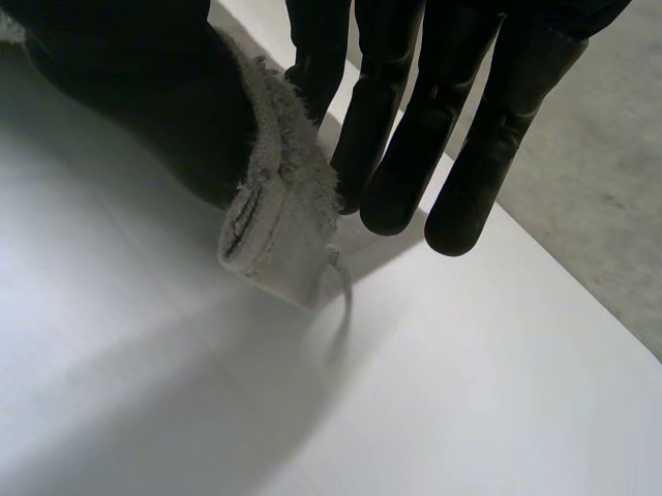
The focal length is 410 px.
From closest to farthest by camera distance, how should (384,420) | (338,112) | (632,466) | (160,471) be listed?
(160,471) < (384,420) < (632,466) < (338,112)

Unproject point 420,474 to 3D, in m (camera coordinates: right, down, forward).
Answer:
(0.054, 0.133, 0.234)

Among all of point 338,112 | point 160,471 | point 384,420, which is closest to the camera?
point 160,471

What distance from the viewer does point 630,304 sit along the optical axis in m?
0.562

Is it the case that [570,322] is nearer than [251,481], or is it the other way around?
[251,481]

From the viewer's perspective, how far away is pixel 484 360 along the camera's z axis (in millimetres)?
339

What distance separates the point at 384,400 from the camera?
0.838ft

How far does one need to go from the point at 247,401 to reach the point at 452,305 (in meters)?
0.223

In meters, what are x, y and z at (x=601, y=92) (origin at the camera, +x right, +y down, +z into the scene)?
(0.352, -0.196, 0.518)

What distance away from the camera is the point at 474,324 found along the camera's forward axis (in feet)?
1.200

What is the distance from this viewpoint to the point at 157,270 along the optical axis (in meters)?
0.222

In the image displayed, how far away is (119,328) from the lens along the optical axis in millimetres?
193

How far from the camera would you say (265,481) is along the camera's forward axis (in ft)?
0.609

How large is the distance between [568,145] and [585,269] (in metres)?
0.179

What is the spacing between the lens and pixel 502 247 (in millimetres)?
519

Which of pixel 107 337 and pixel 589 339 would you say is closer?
pixel 107 337

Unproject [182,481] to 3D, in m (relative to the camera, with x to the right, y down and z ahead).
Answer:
(-0.060, 0.098, 0.167)

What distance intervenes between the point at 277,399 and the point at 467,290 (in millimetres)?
245

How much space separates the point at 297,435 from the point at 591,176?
540mm

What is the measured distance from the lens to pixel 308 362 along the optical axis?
0.791ft

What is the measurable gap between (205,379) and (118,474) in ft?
0.174

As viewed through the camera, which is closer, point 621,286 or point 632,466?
point 632,466

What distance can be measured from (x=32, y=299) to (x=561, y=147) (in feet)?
2.010
